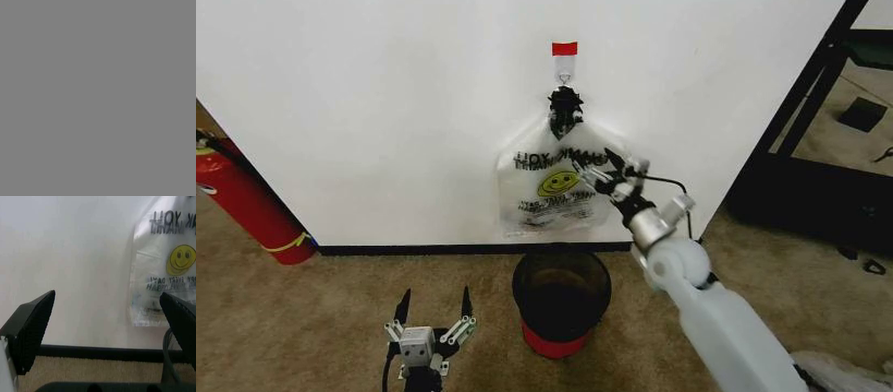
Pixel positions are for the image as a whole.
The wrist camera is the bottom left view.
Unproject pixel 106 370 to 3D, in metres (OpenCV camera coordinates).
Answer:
(0.037, 0.253, 0.585)

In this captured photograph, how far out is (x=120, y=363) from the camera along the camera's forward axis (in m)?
0.606

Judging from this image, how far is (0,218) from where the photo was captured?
443 mm

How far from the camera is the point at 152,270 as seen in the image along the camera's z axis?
0.436 metres

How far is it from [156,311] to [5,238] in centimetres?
56.9

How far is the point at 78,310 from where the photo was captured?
1.795 ft

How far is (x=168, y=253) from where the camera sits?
0.422 metres

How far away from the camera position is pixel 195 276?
0.454m

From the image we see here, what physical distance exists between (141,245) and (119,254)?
80mm

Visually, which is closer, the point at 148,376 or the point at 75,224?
the point at 75,224

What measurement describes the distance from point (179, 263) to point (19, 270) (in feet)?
1.873

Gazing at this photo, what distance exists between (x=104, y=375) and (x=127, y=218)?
47.0 centimetres

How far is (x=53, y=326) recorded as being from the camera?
1.893 ft

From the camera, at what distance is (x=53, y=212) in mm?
432

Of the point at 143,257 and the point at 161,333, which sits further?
the point at 161,333

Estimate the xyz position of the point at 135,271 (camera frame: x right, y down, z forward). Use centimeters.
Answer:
(12.4, -5.6, 44.2)

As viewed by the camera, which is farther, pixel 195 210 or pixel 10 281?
pixel 10 281
